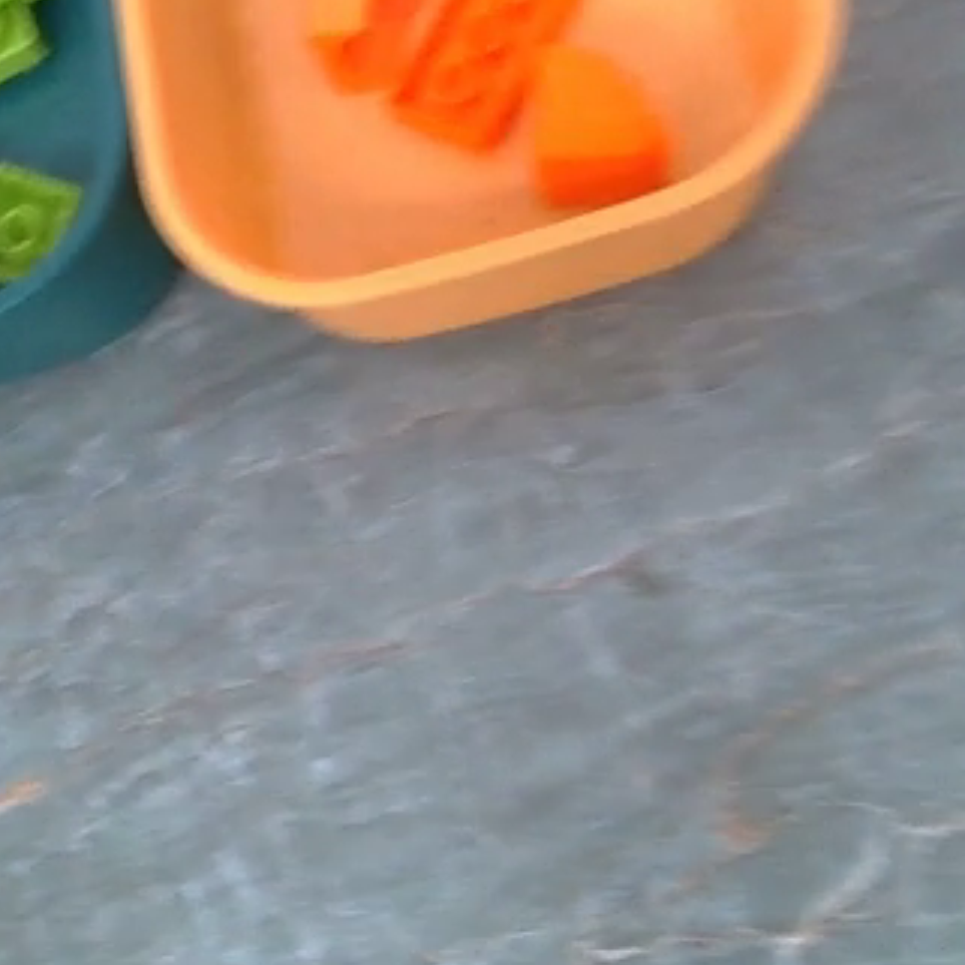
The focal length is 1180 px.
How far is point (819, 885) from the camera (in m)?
0.273
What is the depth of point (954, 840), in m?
0.268
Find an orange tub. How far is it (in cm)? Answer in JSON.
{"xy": [374, 229], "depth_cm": 33.5}
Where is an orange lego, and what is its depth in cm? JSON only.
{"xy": [515, 1], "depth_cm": 32.5}
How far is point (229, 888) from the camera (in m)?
0.308
